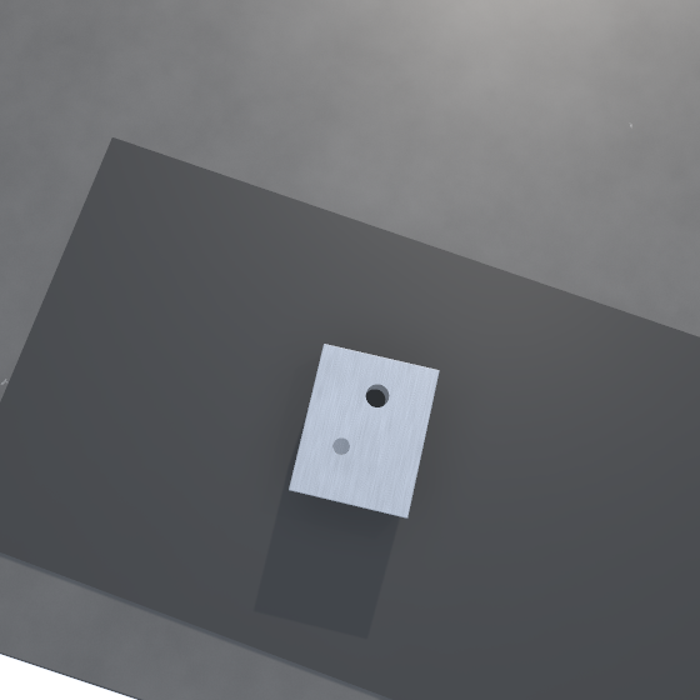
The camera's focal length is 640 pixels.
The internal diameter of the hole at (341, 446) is 0.01 m.
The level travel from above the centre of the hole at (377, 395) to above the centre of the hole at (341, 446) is 0.04 m.
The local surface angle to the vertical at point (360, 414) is 90 degrees.
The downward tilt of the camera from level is 83 degrees.
